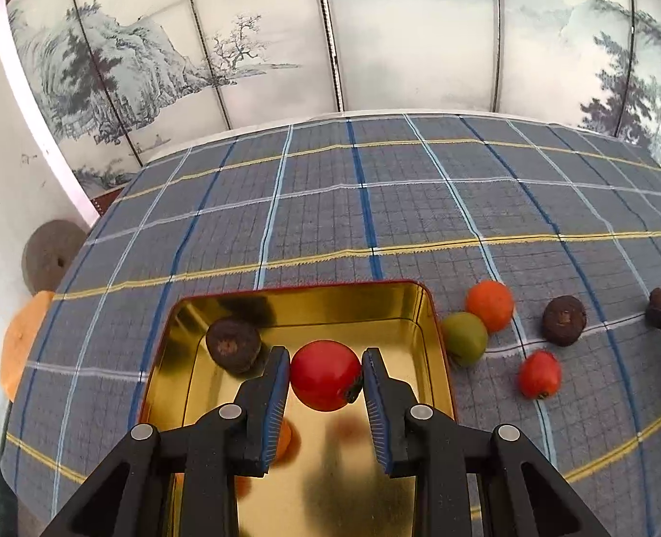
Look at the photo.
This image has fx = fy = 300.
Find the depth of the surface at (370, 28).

Around 60.7 centimeters

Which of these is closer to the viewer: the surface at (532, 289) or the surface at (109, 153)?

The surface at (532, 289)

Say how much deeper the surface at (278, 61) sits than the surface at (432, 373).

Around 59.2 centimeters

